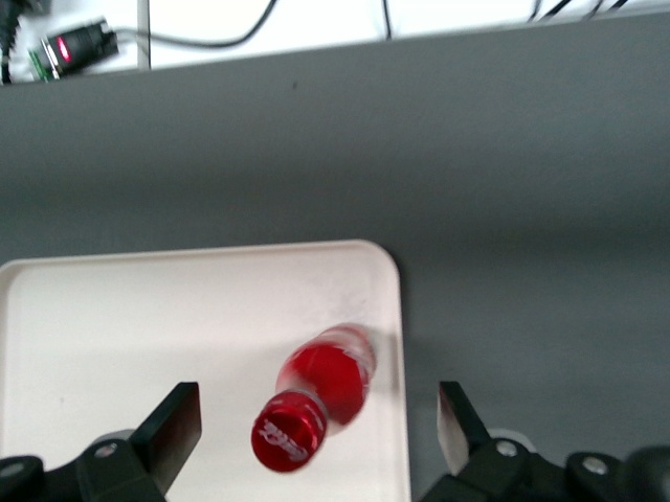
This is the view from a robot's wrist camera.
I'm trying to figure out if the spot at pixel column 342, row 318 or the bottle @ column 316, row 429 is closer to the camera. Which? bottle @ column 316, row 429
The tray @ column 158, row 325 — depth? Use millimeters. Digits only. 358
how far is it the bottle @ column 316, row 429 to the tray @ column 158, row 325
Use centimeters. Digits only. 24.2
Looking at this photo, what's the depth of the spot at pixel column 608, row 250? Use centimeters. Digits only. 32.6
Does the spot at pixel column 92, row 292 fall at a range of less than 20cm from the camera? No
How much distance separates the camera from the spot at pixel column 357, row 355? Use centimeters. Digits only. 24.8
